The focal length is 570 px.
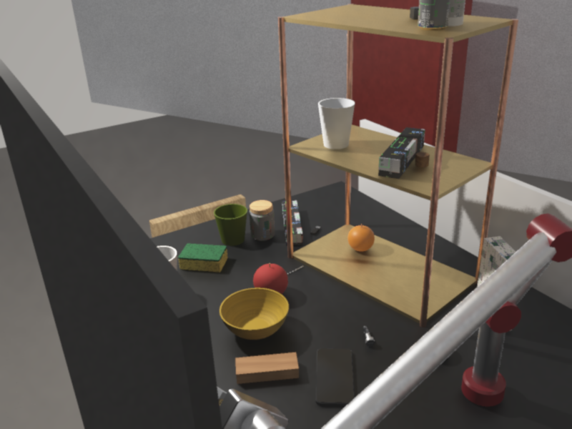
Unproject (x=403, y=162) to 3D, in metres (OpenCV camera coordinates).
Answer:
(0.242, -0.107, 1.182)

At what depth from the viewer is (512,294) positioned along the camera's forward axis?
2.811 feet

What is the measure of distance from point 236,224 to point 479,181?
64.7 centimetres

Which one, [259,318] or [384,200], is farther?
[384,200]

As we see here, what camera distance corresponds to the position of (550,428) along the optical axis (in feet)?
3.200

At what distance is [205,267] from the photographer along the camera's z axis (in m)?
1.444

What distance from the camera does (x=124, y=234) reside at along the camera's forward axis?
0.458 meters

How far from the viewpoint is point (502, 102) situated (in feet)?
3.803

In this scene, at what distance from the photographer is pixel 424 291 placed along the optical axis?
118.4cm

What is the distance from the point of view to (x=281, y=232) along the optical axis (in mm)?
1615

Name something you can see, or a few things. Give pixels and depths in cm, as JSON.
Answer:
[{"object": "cylinder", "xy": [422, 159], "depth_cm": 121.3}, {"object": "bolt", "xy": [368, 339], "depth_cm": 117.0}, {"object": "bowl", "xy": [254, 312], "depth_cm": 127.5}, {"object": "cup", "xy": [336, 121], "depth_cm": 129.7}]

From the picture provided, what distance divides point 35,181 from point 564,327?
1.072 metres

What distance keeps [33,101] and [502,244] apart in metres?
0.906

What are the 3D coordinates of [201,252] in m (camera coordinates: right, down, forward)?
(-0.214, 0.096, 1.464)

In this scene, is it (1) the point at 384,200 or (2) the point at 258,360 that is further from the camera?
(1) the point at 384,200

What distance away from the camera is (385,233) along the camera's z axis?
1.589 m

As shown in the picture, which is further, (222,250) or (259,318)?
(222,250)

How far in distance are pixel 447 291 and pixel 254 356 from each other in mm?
486
